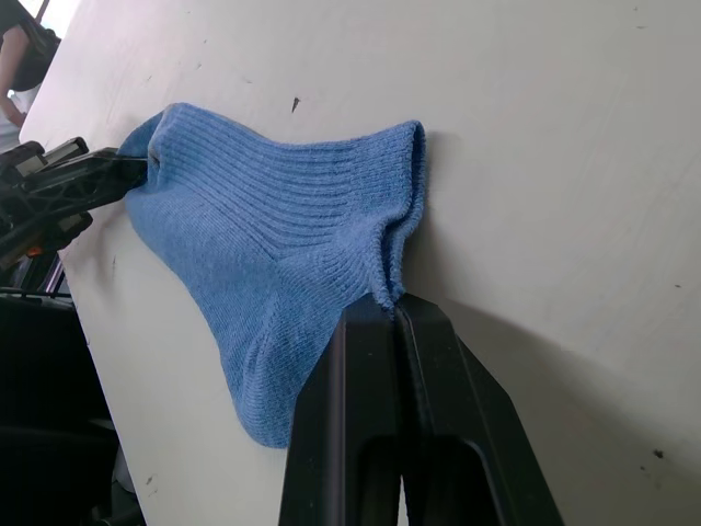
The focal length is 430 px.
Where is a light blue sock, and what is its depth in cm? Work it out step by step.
Position in the image: (276, 232)
Edges: (252, 436), (274, 143)
Apparent span = √((274 − 252)² + (436 − 143)²) = 294 px
Actual span ≈ 10.1 cm
Depth = focal length × actual span / apparent span = 430 × 10.1 / 294 = 14.8 cm
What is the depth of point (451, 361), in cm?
7.0
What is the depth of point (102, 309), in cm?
24.1
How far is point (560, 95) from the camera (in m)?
0.10
